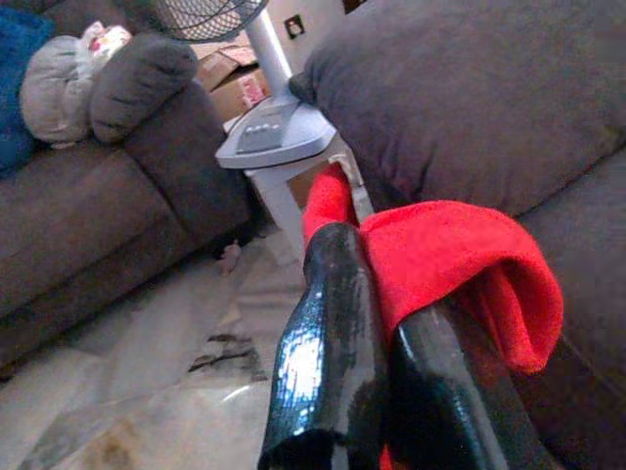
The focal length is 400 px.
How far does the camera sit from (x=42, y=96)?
2.917 ft

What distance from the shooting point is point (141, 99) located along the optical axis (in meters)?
0.849

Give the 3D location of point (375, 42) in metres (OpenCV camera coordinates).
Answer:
(0.055, -0.157, 0.328)

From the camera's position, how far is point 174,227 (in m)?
1.028

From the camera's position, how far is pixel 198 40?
63.5 cm

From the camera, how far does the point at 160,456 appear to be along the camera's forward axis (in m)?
0.767

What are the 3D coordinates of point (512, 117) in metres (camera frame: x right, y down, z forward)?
(0.147, -0.080, 0.281)

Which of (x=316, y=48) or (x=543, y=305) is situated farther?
(x=316, y=48)

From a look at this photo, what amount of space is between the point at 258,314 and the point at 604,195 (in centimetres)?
77.7

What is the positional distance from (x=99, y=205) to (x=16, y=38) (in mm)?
409

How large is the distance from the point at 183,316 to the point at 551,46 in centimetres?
97.1

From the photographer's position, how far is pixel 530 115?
28.1 centimetres

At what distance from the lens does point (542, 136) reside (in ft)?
0.926

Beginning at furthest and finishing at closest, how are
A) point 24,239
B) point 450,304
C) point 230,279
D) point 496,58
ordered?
point 230,279 → point 24,239 → point 496,58 → point 450,304

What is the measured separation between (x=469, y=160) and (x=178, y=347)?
0.870m

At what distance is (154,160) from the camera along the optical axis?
3.049 ft

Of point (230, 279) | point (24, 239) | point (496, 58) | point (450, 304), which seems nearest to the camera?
point (450, 304)

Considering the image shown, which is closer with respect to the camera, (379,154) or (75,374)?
(379,154)

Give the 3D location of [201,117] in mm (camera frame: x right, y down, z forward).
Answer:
(-256, -267, 933)

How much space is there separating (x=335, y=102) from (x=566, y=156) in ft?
0.633

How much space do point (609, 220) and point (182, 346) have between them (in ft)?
2.980

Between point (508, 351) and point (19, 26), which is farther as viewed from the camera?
point (19, 26)

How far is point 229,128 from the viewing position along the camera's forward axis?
38.19 inches
